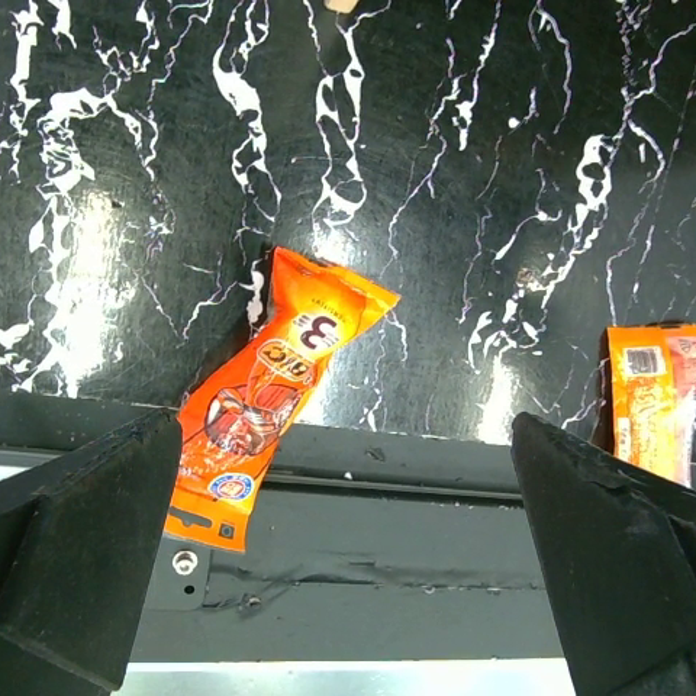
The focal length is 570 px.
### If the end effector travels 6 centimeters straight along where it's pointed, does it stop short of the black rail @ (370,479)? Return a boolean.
True

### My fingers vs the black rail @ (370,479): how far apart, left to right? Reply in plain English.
To line the gripper up with the black rail @ (370,479), it needs to move 1.0 centimeters right.

